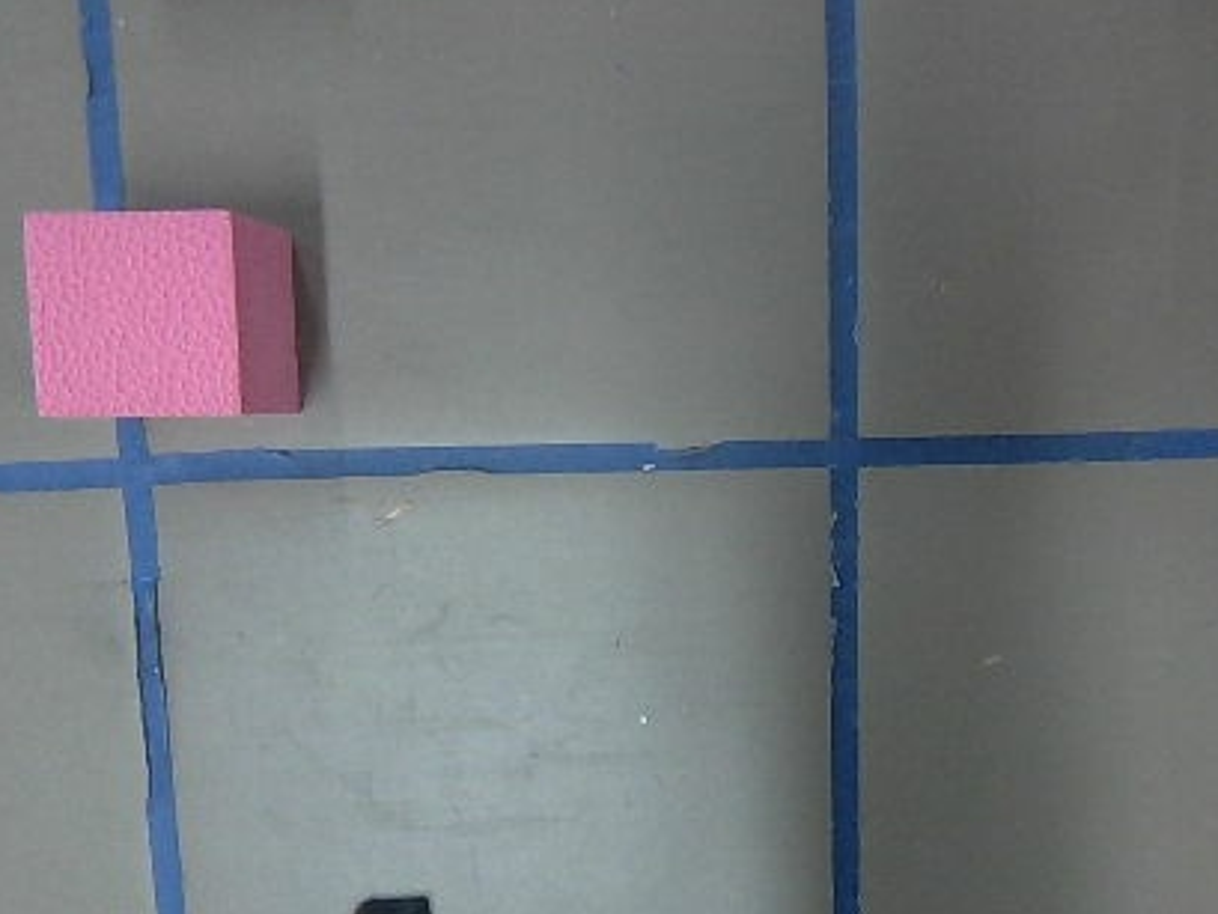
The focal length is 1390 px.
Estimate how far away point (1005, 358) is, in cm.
47.1
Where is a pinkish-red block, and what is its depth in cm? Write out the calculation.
Location: (159, 314)
Edges: (28, 317), (296, 312)
Apparent size = sqrt((296 - 28)**2 + (317 - 312)**2) = 268 px
Physical size ~ 7.8 cm
Distance = focal length * physical size / apparent size = 1390 * 7.8 / 268 = 40.5 cm
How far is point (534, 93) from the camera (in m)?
0.46
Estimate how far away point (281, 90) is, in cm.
45.3
